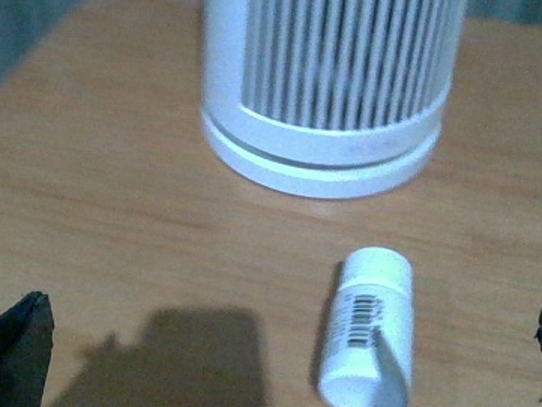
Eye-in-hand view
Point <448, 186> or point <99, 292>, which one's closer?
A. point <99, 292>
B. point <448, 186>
A

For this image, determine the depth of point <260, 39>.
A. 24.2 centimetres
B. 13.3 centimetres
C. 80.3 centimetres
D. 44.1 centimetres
A

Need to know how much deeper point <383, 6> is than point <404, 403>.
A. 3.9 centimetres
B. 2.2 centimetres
A

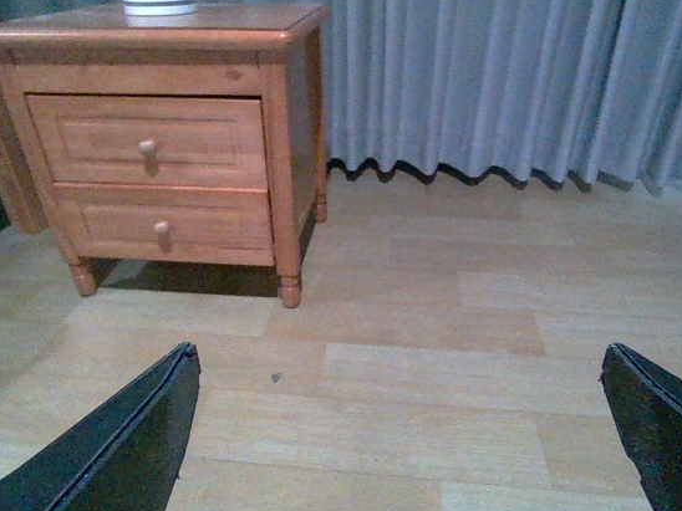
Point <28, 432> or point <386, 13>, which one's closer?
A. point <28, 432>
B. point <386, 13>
A

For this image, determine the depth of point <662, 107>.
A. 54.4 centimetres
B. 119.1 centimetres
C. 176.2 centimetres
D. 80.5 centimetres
B

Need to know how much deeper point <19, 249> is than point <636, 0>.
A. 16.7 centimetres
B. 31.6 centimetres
A

